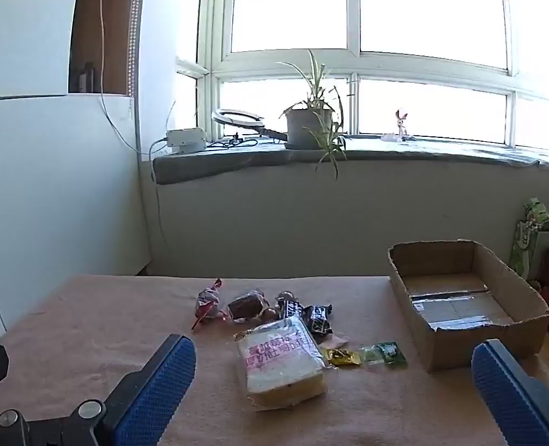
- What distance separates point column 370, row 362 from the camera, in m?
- 0.351 metres or so.
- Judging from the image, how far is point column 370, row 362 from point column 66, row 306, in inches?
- I'd say 20.8 inches.
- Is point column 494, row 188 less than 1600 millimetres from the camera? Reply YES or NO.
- YES.
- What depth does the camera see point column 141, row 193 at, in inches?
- It's about 39.2 inches away.
